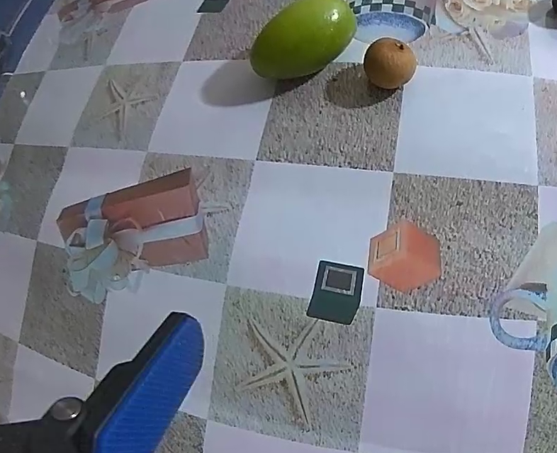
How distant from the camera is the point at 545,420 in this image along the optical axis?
0.14 m

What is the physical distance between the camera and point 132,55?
10.42 inches

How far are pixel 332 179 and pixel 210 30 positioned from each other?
0.436 ft

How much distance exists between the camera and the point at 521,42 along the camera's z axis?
19.1 centimetres

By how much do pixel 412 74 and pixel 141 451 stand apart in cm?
18.8

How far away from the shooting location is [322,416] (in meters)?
0.17

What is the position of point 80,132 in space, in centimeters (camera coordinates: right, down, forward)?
(-13.0, -5.6, 25.6)

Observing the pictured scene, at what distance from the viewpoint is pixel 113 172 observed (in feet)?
0.78

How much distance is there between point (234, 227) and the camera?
20.4cm

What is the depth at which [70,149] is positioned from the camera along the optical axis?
10.00 inches

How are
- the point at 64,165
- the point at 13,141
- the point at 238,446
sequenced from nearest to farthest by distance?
1. the point at 238,446
2. the point at 64,165
3. the point at 13,141

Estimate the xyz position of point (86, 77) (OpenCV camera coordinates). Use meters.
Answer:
(-0.140, -0.098, 0.273)

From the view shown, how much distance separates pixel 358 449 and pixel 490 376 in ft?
0.20

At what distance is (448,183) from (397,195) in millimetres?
24

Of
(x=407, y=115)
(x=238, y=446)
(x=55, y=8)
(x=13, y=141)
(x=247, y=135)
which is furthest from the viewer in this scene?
(x=55, y=8)

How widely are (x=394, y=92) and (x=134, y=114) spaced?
151 mm

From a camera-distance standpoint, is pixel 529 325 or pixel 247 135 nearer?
pixel 529 325

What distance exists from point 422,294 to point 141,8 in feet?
0.88

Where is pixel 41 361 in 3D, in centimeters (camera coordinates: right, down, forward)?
(-13.9, 7.8, 21.5)

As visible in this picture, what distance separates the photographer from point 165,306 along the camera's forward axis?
20.1 centimetres

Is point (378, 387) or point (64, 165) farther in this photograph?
point (64, 165)

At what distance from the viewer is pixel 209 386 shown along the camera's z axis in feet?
0.60
